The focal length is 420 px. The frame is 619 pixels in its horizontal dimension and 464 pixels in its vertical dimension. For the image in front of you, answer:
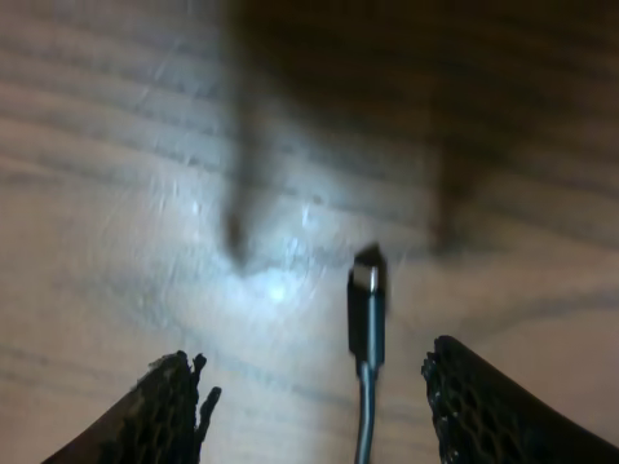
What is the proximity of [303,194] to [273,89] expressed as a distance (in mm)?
26

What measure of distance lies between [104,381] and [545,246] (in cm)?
14.6

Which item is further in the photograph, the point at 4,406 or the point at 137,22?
the point at 4,406

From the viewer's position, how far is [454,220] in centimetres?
10.8

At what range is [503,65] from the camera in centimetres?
8.9

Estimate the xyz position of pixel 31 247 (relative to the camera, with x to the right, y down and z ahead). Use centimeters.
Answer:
(-7.9, 0.4, 11.6)

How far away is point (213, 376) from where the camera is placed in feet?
0.46

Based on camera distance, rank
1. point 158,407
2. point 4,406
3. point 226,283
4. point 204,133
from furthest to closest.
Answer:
point 4,406 → point 226,283 → point 204,133 → point 158,407

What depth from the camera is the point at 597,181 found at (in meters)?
0.10

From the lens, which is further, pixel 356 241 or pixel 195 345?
pixel 195 345

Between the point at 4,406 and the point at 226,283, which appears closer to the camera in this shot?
the point at 226,283

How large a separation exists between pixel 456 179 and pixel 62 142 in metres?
0.10

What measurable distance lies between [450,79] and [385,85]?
0.01m

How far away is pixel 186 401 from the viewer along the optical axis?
0.09 metres

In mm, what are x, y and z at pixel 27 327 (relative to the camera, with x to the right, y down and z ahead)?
(-91, 31, 132)

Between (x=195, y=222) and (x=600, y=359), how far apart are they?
0.13 metres

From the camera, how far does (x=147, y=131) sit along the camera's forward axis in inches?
3.86

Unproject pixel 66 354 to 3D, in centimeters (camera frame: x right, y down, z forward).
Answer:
(-8.2, 4.1, 13.8)

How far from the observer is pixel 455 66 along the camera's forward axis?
0.293 ft

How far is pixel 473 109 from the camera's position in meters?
0.09

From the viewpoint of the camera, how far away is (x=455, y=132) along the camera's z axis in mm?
97

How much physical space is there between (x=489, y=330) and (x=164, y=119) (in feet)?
0.35

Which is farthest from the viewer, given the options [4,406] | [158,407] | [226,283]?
[4,406]
